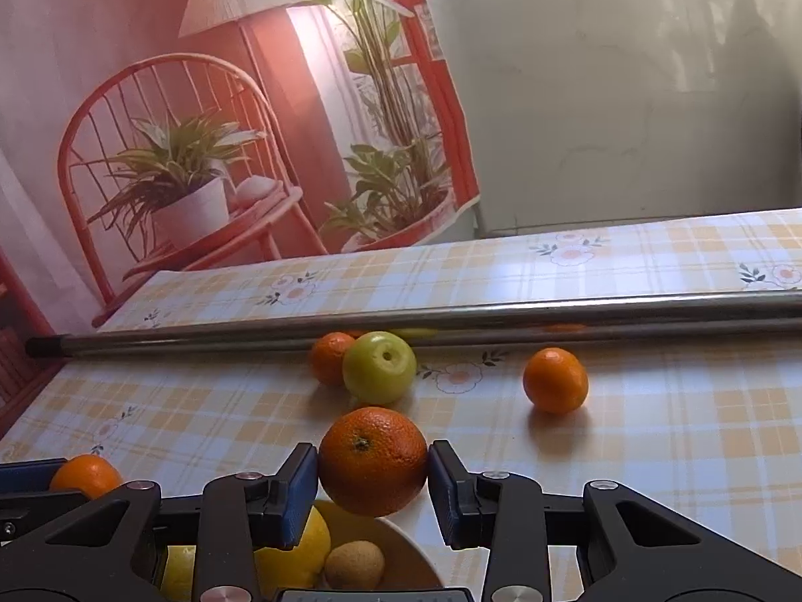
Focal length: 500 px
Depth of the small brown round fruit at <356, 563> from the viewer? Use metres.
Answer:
0.209 metres
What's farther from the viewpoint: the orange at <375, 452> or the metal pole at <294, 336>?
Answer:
The metal pole
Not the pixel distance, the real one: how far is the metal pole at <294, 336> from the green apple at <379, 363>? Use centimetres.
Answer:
11.3 centimetres
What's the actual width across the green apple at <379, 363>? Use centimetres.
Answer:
4.5 centimetres
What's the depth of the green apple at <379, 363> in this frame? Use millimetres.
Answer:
305 millimetres
